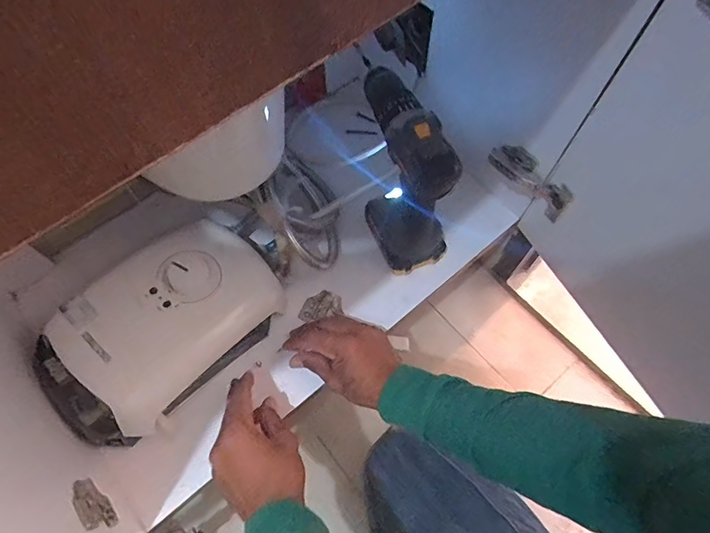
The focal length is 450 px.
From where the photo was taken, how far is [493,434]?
1.358 ft

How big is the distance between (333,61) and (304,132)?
0.114 meters

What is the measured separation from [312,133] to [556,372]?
560 millimetres

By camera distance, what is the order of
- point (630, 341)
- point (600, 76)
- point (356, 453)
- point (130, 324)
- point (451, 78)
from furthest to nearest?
point (356, 453)
point (451, 78)
point (630, 341)
point (130, 324)
point (600, 76)

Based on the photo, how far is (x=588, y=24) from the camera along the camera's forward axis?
1.381 ft

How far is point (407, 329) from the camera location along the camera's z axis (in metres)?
0.796

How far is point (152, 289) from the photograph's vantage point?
0.507m

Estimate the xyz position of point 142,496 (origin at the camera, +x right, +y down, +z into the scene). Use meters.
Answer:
(-0.239, 0.258, 0.508)

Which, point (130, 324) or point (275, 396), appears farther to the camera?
point (275, 396)

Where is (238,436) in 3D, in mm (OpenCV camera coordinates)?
(-111, 160, 427)

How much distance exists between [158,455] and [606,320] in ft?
1.873

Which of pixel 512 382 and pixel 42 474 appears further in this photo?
pixel 512 382

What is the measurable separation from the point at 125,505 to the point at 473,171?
0.614m

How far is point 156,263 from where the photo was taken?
51.8 centimetres

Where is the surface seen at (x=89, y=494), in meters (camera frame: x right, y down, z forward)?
(-0.252, 0.217, 0.430)

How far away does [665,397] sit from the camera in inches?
21.03

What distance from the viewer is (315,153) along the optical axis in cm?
72.7

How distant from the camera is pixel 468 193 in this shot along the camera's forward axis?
27.45 inches

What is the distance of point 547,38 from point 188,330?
497mm

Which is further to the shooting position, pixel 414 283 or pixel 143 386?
pixel 414 283

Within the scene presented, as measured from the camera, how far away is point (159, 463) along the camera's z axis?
529 millimetres

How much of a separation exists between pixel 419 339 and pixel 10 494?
1.899ft

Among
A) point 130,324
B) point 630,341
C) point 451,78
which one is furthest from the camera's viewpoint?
point 451,78
